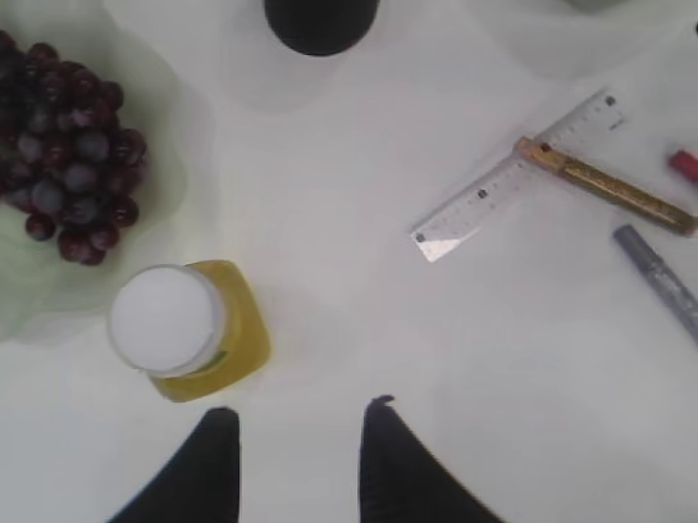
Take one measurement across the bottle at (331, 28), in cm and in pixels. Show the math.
Physical span ≈ 6.6 cm
Endpoints: (273, 28), (369, 28)
Apparent span = 369 − 273 = 96 px
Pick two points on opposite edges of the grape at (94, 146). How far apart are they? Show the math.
Physical span ≈ 1.7 cm
Endpoints: (76, 146), (108, 146)
Apparent span = 108 − 76 = 32 px
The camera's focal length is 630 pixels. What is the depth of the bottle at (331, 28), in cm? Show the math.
Distance = focal length × physical span / apparent span = 630 × 6.6 / 96 = 43.3 cm
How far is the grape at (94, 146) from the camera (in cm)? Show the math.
Distance = focal length × physical span / apparent span = 630 × 1.7 / 32 = 33.5 cm
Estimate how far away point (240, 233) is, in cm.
43.4
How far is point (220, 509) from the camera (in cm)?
9.6
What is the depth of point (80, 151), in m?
0.361
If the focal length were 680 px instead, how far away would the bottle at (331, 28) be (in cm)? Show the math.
Distance = focal length × physical span / apparent span = 680 × 6.6 / 96 = 46.8 cm
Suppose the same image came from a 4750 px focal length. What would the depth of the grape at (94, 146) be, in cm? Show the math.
Distance = focal length × physical span / apparent span = 4750 × 1.7 / 32 = 252.3 cm
